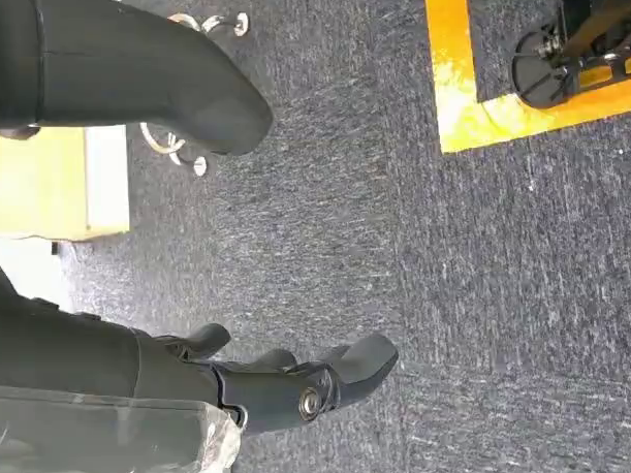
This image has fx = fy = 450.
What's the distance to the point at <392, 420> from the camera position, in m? 0.697 m.
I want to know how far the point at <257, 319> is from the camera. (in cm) 89.1 cm.
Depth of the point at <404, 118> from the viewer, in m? 0.681 m.
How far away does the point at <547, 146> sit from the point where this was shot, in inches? 22.1 in.
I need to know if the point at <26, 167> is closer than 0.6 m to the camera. No.
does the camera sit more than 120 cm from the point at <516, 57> No.
